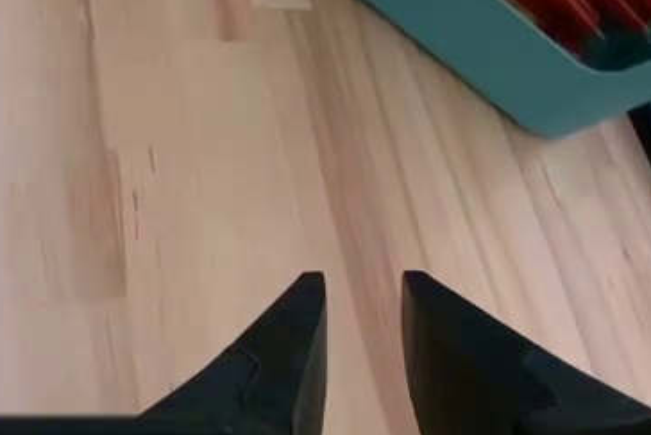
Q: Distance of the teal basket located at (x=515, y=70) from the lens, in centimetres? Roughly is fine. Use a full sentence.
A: The teal basket located at (x=515, y=70) sits 35 cm from the camera.
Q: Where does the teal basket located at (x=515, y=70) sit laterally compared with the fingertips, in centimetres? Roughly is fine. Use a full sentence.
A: Relative to the jaws, the side-to-side position of the teal basket located at (x=515, y=70) is 11 cm right.
